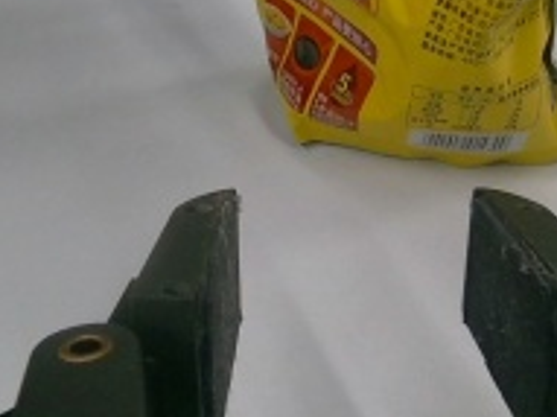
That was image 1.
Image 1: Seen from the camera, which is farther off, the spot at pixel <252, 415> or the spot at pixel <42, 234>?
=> Farther: the spot at pixel <42, 234>
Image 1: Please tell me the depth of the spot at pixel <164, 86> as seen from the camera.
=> Depth: 24.0 cm.
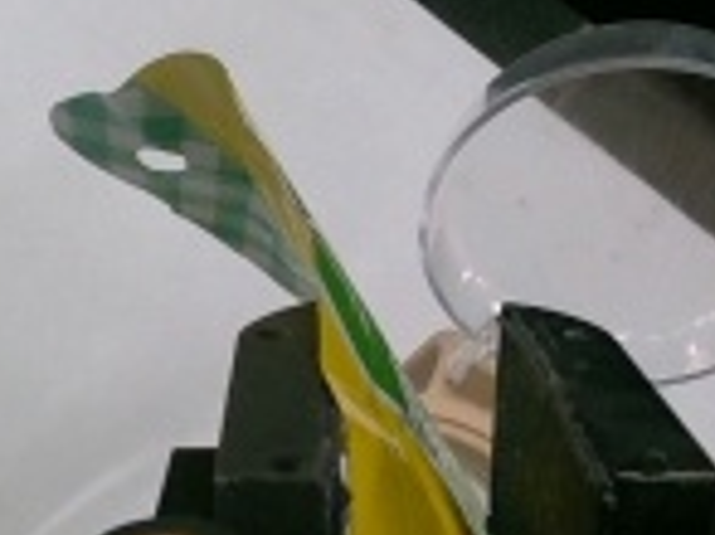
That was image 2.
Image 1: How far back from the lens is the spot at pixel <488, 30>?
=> It's about 14.1 cm away.
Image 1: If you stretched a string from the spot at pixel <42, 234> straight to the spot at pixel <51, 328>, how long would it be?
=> About 3.4 cm, straight-line.
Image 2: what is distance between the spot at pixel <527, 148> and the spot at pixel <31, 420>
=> Somewhere around 16.4 cm.
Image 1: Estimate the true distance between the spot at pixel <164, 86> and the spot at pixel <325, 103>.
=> Somewhere around 7.8 cm.
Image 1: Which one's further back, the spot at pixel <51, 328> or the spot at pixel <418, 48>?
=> The spot at pixel <51, 328> is further away.
